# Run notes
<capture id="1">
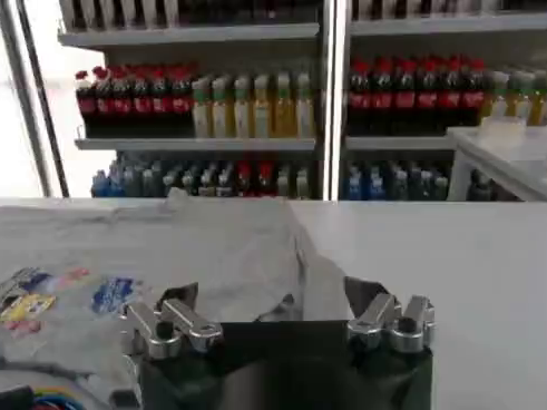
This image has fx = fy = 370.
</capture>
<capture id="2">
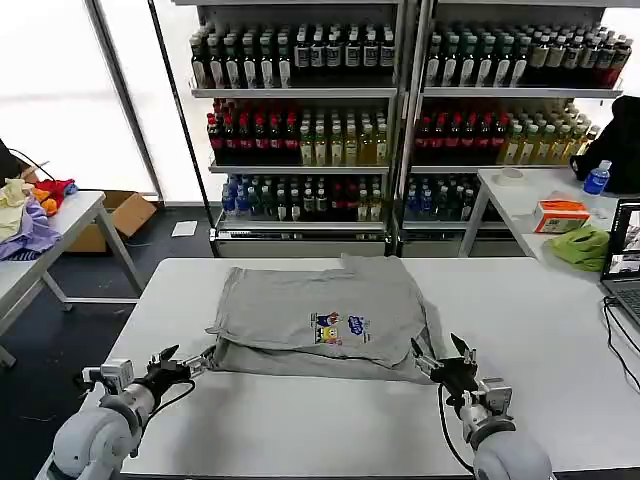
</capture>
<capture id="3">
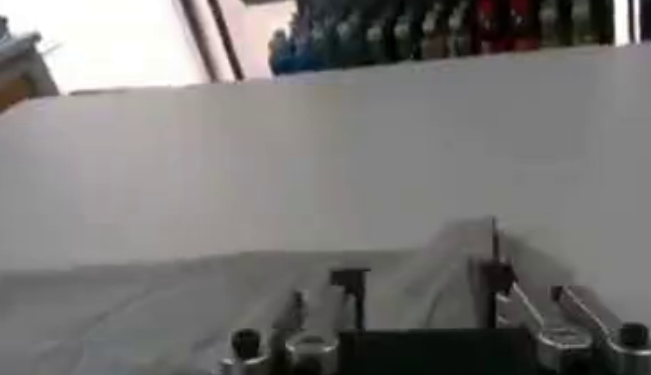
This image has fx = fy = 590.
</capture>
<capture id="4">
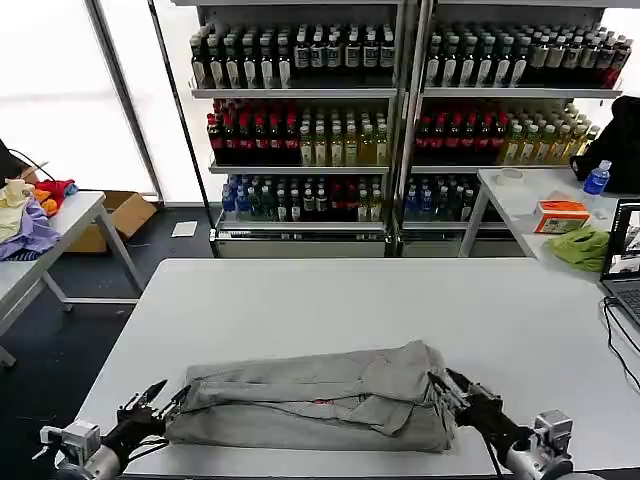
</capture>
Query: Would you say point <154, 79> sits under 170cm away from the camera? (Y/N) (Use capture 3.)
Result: N
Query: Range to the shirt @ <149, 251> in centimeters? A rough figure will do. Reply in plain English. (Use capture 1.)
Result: Approximately 43cm.
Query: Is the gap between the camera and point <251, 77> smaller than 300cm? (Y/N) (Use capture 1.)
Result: Y
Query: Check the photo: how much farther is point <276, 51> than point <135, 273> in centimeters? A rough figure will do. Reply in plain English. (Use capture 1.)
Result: Roughly 114cm farther from the camera.
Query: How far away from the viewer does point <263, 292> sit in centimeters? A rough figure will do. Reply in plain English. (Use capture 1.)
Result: Depth: 35cm.
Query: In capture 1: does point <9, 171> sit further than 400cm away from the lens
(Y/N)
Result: N
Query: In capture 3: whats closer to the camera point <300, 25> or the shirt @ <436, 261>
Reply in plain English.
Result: The shirt @ <436, 261> is nearer.
